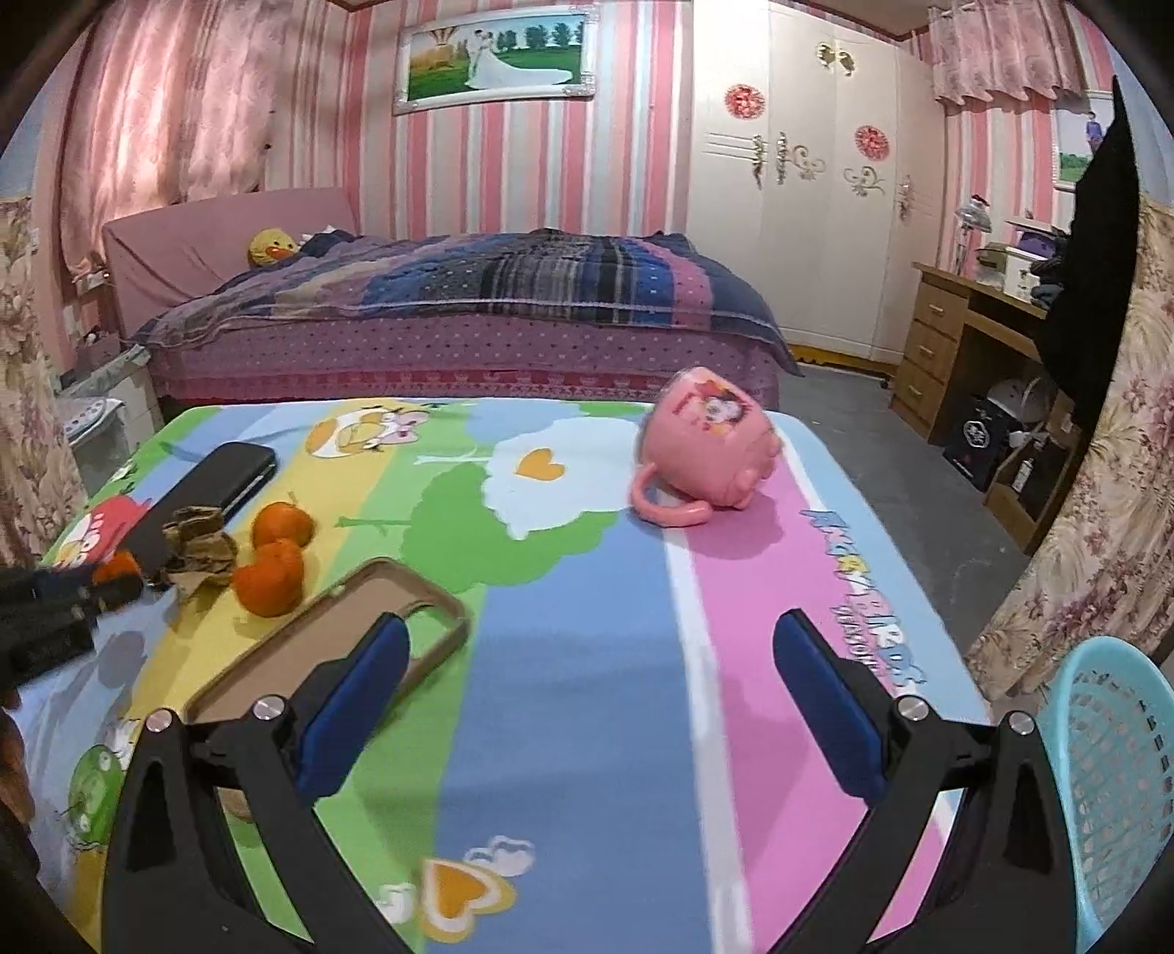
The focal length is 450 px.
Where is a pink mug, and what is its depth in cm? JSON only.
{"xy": [706, 439], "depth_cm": 25.0}
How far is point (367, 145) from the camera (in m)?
2.18
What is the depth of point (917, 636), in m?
0.19
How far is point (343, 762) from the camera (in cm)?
6.4
